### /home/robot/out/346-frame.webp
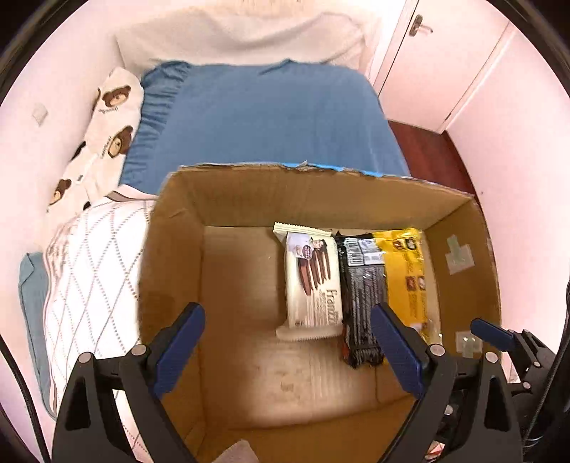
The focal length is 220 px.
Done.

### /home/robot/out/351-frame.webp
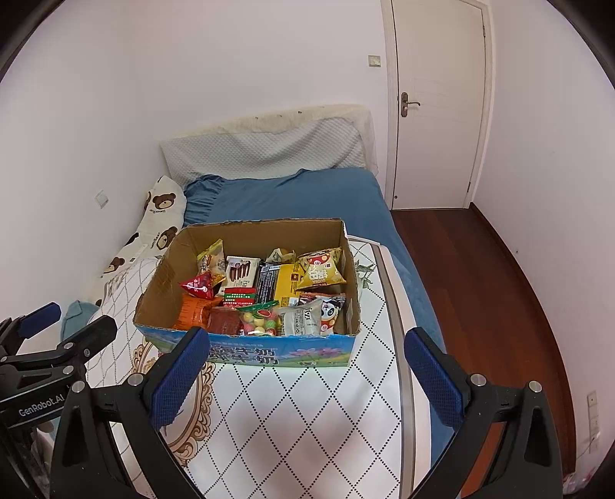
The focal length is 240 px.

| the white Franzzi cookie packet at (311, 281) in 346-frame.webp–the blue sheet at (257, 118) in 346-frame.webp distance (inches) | 30.6 |
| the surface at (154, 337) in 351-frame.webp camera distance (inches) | 13.1 |
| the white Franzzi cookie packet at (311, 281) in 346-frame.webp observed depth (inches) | 7.7 |
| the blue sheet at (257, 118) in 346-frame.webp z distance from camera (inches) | 30.0 |
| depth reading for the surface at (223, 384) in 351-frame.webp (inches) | 15.0 |
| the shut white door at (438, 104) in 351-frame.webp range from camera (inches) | 48.6 |
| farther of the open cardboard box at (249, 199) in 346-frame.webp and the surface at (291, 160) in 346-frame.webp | surface at (291, 160) in 346-frame.webp |
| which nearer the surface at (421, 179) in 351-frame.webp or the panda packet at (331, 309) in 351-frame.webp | panda packet at (331, 309) in 351-frame.webp |
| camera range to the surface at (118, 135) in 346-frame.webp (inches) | 24.6 |
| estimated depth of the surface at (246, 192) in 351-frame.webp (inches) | 56.0 |
